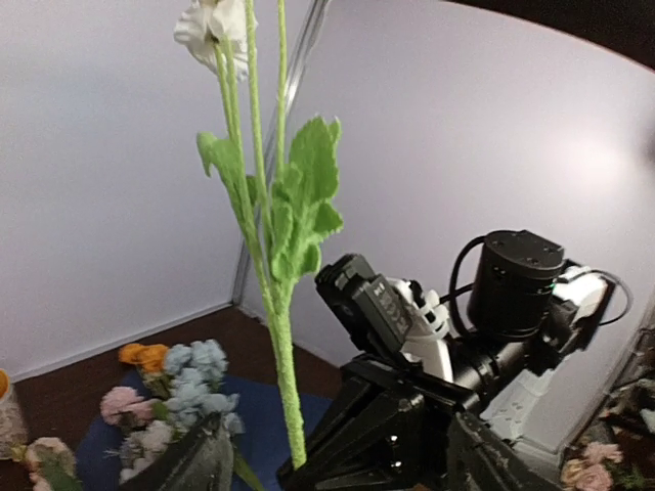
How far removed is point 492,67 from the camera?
2.057 ft

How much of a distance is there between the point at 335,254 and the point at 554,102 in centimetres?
63.3

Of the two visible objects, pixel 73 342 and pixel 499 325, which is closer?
pixel 499 325

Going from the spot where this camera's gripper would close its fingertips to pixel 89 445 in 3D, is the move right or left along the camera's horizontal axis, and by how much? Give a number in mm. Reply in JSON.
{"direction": "left", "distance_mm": 385}

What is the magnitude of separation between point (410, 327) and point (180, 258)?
71.3 cm

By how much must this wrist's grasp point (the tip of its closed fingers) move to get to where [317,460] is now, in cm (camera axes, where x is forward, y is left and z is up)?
(7.3, 1.1, -6.0)

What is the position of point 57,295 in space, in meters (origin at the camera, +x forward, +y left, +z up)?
(0.492, 0.515, -0.072)

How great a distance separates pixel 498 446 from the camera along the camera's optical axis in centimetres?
7.0

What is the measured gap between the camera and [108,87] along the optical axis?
0.454m

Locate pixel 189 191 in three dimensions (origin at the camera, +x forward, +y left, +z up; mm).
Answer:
(723, 331, 145)

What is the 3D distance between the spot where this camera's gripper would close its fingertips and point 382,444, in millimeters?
102

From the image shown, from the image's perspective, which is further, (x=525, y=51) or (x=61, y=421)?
(x=525, y=51)

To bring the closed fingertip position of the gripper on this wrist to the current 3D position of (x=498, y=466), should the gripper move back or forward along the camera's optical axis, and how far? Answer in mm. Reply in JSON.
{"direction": "back", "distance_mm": 26}

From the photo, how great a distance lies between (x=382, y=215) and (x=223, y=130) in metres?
0.425

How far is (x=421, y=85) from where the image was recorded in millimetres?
711

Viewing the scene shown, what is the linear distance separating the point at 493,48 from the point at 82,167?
2.818ft

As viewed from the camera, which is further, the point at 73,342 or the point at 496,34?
the point at 496,34

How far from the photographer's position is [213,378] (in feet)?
1.730

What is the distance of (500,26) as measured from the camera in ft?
1.961

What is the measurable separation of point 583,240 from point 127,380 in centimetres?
95.6

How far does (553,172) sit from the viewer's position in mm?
603

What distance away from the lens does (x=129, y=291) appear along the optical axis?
65.4 centimetres

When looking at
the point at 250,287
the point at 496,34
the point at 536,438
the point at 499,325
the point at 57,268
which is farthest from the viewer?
the point at 250,287

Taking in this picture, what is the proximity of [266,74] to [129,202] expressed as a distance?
467 mm

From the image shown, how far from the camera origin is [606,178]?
0.550 m

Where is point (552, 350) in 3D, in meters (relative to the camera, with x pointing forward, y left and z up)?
(0.239, -0.178, -0.078)

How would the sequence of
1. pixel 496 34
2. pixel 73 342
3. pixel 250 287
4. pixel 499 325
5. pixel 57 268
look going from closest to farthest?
pixel 499 325 < pixel 57 268 < pixel 73 342 < pixel 496 34 < pixel 250 287
